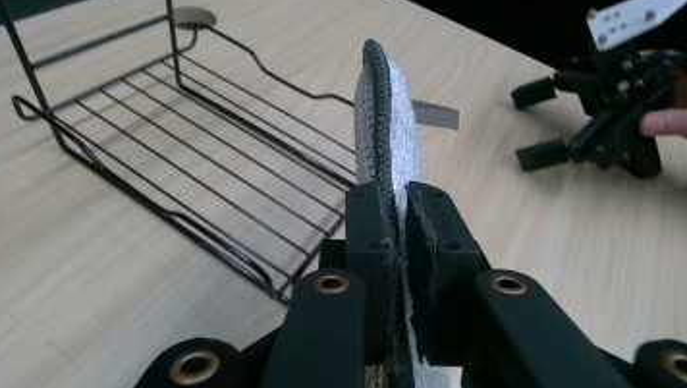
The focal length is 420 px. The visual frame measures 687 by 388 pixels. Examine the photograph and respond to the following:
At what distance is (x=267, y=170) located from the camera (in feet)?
1.035

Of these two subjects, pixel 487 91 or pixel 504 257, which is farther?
pixel 487 91

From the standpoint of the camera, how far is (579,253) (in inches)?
12.67

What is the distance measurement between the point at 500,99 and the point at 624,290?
228mm

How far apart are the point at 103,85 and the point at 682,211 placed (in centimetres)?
51.8

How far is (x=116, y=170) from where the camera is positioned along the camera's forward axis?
11.49 inches

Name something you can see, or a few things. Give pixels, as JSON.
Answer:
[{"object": "wire rack", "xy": [180, 141]}, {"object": "white insole", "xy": [388, 120]}, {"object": "small grey tag", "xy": [435, 112]}]

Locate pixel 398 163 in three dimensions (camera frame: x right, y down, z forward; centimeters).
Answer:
(1.6, -0.9, 12.4)

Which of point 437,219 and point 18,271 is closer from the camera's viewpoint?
point 437,219

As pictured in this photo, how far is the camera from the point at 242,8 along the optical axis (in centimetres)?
47.0

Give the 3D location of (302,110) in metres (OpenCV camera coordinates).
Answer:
(-0.036, -0.073, 0.370)

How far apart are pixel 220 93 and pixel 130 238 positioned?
0.156 m

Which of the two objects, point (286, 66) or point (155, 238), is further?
point (286, 66)

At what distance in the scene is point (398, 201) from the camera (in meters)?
0.110

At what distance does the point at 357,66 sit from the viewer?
0.435 m

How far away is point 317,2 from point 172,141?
288 mm

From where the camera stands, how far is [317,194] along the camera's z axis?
0.310 meters

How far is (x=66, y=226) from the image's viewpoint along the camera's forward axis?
0.257m
